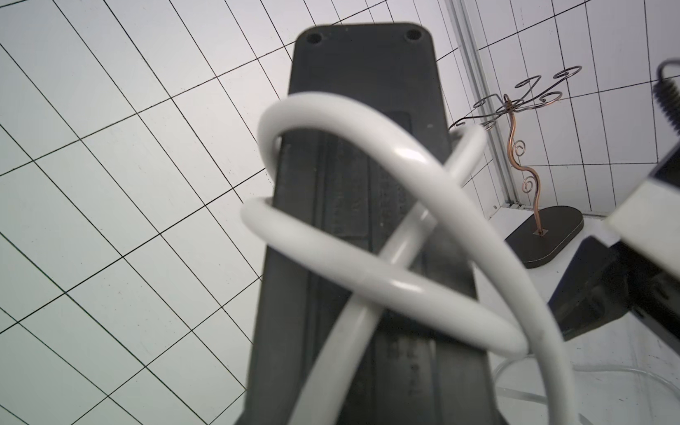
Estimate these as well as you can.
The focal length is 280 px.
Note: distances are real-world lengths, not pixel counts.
The distance from pixel x=147, y=298 to pixel x=82, y=95 is 11.7 inches.
The distance from pixel x=108, y=365 to pixel x=66, y=279 is 5.6 inches.
The distance from pixel x=588, y=19 to pixel x=370, y=203 is 28.2 inches.
Pixel x=370, y=203 appears at a camera distance of 2.8 inches.
From the viewpoint of this photo, pixel x=147, y=298 is 19.1 inches away.
Depth-wise, of pixel x=108, y=365 and pixel x=321, y=38, the nearer is pixel x=321, y=38.
Measured from the camera, pixel x=588, y=19 is 19.1 inches away.
